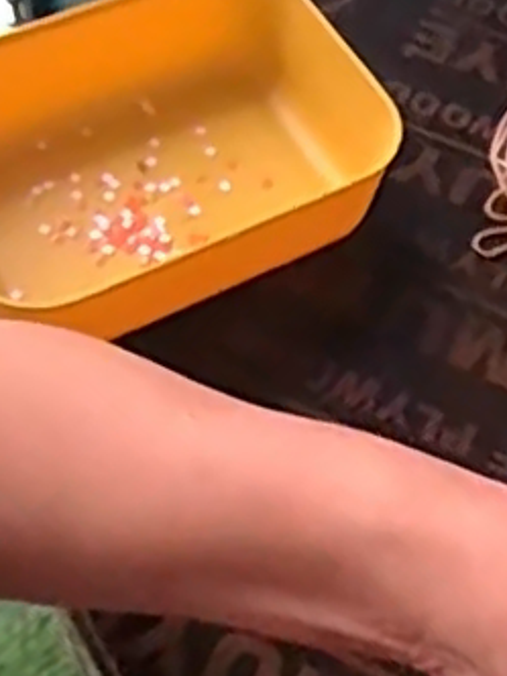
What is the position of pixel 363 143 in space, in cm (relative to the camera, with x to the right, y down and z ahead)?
(4.8, -8.5, 49.6)

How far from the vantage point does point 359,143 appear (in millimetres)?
498

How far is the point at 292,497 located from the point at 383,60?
36.6cm

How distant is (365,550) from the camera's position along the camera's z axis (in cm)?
25.3

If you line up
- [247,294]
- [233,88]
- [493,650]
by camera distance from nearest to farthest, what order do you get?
[493,650] → [247,294] → [233,88]

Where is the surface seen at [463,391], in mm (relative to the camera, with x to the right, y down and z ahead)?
(88, 22, 485)

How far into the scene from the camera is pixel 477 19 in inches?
23.27

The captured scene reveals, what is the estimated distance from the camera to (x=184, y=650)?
41.9 cm

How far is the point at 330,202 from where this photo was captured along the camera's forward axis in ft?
1.54

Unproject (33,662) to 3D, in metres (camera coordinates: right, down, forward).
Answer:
(-0.222, 0.327, 1.214)

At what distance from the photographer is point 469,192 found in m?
0.53

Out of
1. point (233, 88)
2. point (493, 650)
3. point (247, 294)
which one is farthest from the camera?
point (233, 88)

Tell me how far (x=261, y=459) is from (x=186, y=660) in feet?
0.55

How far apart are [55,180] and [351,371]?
162mm

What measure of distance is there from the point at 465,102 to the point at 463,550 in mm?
371

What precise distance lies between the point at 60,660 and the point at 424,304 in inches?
33.20

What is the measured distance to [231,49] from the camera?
0.54 metres

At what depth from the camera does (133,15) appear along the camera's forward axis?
522mm

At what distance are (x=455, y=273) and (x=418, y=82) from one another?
0.12 m

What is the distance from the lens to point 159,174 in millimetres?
528

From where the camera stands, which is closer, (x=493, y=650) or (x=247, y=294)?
(x=493, y=650)

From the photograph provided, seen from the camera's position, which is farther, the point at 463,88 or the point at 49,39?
the point at 463,88
